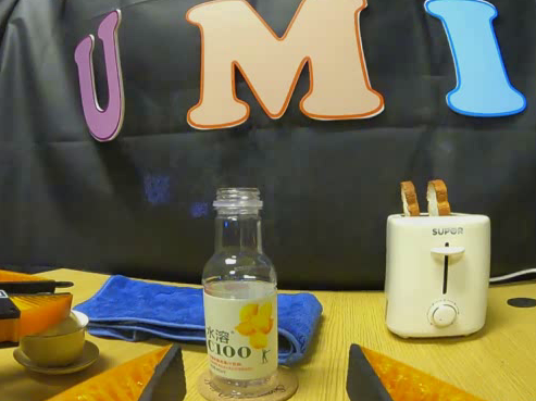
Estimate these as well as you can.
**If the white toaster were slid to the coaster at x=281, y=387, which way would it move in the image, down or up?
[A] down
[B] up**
A

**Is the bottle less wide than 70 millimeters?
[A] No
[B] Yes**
B

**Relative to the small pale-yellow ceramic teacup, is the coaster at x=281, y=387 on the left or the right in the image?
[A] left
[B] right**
B

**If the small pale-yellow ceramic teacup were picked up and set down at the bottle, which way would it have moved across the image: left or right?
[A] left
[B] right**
B

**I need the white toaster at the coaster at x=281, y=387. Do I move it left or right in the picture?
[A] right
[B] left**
B

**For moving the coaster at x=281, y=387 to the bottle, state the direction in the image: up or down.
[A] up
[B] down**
A

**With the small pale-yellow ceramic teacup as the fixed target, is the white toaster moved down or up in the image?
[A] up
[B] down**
B

